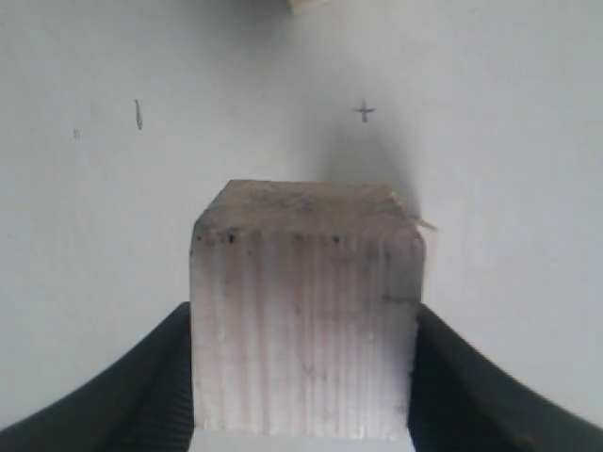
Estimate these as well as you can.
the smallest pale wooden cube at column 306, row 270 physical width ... 4.4 centimetres.
